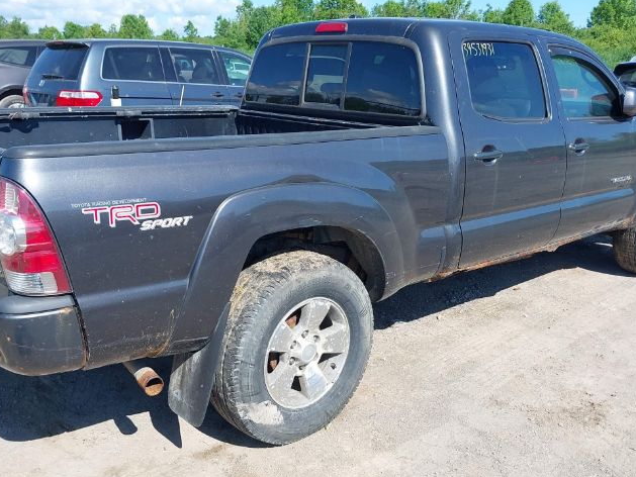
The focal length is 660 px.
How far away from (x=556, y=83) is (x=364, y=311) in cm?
222

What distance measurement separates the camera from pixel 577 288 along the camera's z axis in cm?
544

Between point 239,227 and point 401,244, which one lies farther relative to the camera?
point 401,244

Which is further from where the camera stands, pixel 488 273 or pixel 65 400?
pixel 488 273

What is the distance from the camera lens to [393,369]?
13.0ft

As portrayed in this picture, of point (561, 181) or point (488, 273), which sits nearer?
point (561, 181)

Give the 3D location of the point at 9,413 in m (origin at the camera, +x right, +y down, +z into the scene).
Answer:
(-1.58, 0.90, 3.37)

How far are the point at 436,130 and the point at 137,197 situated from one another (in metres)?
1.80

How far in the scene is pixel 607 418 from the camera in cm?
353

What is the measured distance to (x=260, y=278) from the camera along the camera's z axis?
9.67 feet

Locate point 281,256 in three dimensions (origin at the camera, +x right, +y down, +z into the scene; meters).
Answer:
(-0.17, 0.08, 3.11)

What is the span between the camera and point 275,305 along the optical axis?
2912mm

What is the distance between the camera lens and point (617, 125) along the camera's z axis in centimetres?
483

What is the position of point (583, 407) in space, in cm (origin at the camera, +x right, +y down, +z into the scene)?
(141, 90, 362)

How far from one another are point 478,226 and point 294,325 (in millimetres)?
1355

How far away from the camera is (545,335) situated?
4.51 metres

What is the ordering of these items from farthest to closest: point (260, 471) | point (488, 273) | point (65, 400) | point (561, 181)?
point (488, 273) > point (561, 181) > point (65, 400) > point (260, 471)

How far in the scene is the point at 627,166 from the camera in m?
4.98

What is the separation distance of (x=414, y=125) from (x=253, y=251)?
121 centimetres

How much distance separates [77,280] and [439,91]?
2.23 m

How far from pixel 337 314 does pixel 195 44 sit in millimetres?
6886

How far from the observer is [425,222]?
358 centimetres

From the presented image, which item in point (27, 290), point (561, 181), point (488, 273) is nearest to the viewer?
point (27, 290)
